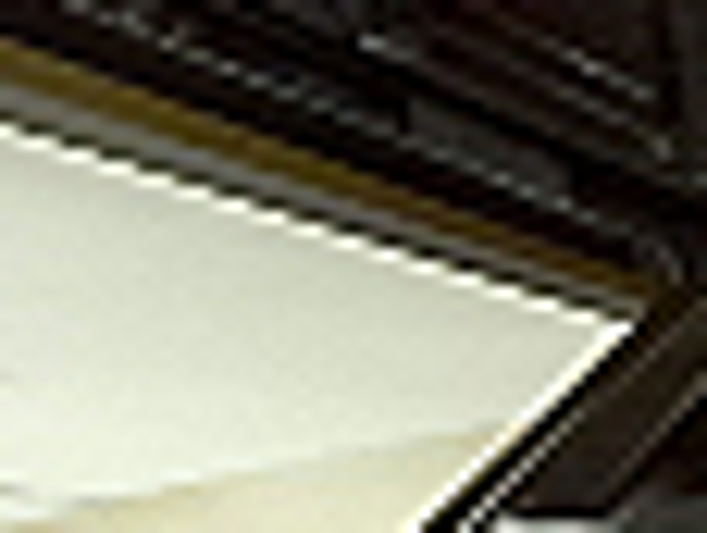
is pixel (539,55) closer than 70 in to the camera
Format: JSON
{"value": true}
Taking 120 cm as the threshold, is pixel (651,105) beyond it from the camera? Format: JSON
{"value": false}
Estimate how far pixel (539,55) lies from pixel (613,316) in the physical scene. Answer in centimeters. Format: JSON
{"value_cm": 18.1}
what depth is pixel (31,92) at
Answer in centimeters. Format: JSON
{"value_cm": 47.6}
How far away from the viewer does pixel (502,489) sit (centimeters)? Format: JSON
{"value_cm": 50.2}
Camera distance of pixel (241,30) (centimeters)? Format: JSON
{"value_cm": 54.0}
